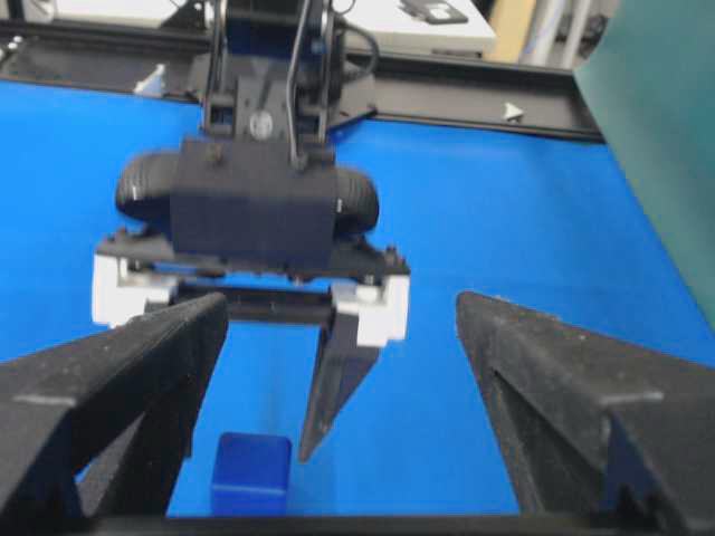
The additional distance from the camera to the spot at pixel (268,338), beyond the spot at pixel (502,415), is 38.2 centimeters.
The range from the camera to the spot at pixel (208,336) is 14.3 centimeters.
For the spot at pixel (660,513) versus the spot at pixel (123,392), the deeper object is the spot at pixel (123,392).
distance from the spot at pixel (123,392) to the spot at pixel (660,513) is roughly 7.2 centimeters
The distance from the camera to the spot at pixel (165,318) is 13.0 centimeters.
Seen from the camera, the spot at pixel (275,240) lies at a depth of 25.6 centimeters.
